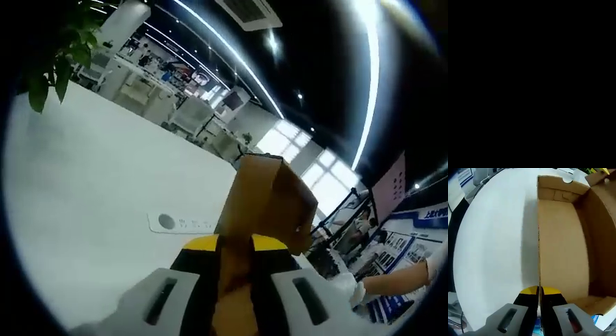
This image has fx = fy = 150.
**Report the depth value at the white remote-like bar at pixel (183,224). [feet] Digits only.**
1.1

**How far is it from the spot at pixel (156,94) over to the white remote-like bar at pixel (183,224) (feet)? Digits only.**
9.2

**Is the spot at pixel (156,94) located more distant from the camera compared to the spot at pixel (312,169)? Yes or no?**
No

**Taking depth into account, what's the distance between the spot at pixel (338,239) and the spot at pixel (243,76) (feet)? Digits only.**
18.1

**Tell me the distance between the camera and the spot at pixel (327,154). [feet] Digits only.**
13.2

